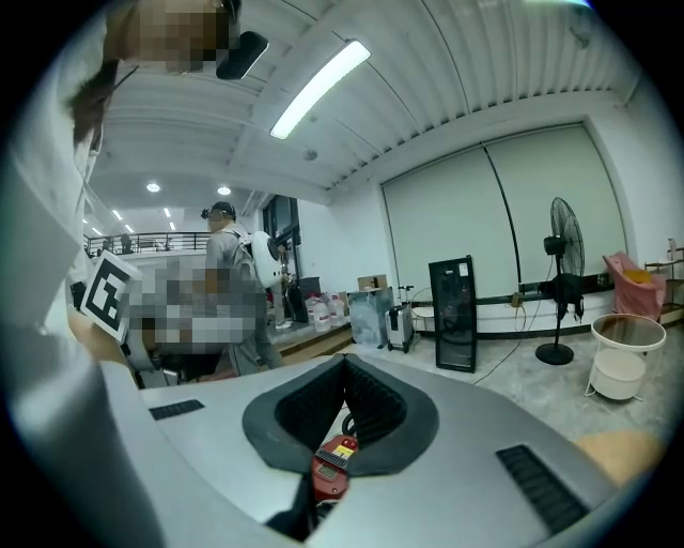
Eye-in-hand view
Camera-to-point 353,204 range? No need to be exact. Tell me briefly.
Close to 10 ft.

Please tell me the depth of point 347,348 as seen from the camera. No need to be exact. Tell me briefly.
Roughly 7 ft.

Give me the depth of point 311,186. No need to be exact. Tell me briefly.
About 10 ft from the camera.

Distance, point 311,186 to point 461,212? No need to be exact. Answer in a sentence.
It's about 9 ft.

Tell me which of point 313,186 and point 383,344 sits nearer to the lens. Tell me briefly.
Going with point 383,344.

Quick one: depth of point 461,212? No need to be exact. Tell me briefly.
6 ft.

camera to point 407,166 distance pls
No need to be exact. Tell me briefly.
Approximately 7 ft.

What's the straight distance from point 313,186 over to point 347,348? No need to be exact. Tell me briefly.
Roughly 10 ft.

